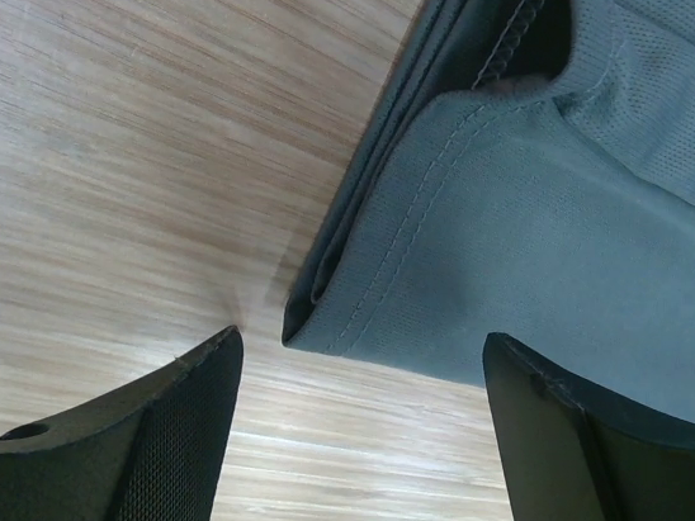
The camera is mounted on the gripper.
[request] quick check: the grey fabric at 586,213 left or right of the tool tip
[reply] right
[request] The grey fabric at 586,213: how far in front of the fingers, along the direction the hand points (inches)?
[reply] 1.4
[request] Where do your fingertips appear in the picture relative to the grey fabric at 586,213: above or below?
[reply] below
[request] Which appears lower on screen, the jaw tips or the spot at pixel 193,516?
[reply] the spot at pixel 193,516
